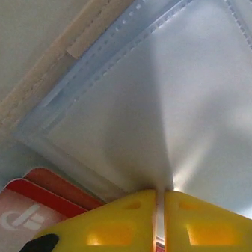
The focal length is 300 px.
Operator: Please report the left/right offset of the tucked red card at (13, 223) from the gripper.
Robot: Left: 4.1 cm.
